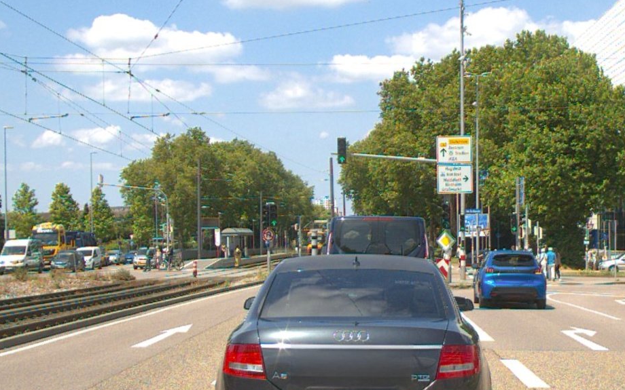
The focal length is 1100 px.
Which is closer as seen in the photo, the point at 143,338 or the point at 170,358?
the point at 170,358

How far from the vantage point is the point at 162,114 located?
34.7m

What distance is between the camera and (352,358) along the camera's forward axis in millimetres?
6609

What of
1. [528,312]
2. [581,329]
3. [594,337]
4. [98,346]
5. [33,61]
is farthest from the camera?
[33,61]

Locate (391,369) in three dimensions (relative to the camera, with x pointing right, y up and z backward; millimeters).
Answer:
(470, -990, -6483)

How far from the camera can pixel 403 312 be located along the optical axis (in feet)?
26.9

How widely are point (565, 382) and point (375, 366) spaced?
6.14 metres

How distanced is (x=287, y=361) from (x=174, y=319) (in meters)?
17.4

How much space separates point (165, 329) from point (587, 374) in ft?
31.6

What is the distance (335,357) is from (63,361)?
9048 mm

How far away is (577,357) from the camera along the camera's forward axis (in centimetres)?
1514

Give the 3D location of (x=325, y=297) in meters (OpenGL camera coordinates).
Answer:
(0.10, -0.76, -8.53)

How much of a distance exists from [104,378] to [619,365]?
652cm

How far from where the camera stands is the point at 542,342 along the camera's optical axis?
56.9 feet

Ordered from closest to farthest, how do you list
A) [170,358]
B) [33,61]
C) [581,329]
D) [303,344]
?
[303,344], [170,358], [581,329], [33,61]

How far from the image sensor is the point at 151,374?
1311cm

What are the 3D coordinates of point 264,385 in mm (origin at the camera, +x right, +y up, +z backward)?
(-284, -1087, -6543)

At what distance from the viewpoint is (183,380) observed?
1254 cm

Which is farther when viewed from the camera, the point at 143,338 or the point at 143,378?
the point at 143,338

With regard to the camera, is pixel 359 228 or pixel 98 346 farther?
pixel 359 228

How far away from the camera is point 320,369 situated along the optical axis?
6.51 meters

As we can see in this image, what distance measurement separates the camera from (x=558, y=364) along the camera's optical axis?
46.7 ft

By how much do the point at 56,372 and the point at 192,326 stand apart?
7.73m
